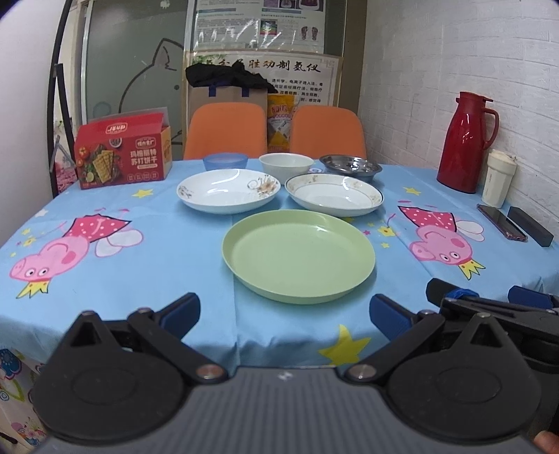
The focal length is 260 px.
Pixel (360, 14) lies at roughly 116.3 cm from the camera.
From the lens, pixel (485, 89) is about 54.0 cm away.
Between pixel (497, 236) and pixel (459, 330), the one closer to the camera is pixel (459, 330).
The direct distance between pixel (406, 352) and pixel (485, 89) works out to 88.8 cm.
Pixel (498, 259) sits 33.2 cm from the camera.
